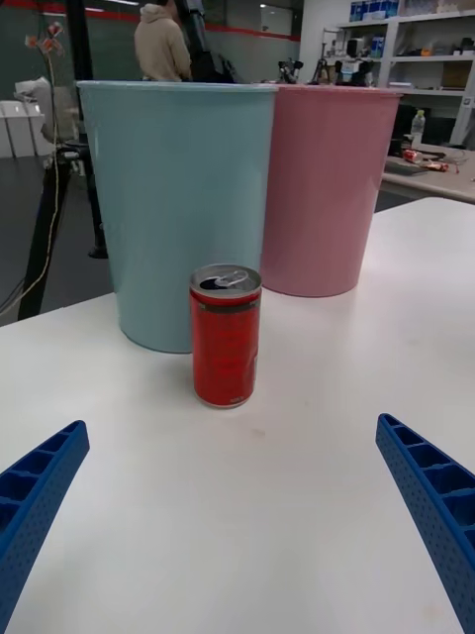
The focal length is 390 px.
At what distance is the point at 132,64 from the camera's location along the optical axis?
6.25 metres

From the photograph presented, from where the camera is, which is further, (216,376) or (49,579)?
(216,376)

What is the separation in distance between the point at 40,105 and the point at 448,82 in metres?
5.90

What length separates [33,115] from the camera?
17.543ft

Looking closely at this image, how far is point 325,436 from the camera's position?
0.29 metres

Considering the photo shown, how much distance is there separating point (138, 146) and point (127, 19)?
7.51 meters

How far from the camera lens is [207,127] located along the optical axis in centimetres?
26.8

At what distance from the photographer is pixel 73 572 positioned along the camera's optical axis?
203 millimetres

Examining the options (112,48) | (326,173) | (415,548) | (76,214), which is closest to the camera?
(415,548)

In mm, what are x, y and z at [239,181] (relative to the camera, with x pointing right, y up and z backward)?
(3, 107, -303)

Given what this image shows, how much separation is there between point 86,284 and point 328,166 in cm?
224.2

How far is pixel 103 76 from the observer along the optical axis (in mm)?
6146

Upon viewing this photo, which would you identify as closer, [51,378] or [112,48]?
[51,378]

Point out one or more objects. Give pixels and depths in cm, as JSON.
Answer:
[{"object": "blue bin", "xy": [176, 208], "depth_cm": 29.5}, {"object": "can", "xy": [226, 335], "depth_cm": 27.3}]

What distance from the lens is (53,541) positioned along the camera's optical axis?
21.7cm

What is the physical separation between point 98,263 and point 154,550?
8.721 ft

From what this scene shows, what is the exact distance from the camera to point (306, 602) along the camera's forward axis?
192mm

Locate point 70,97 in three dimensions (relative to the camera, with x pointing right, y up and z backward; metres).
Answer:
(-2.053, 2.759, -4.799)
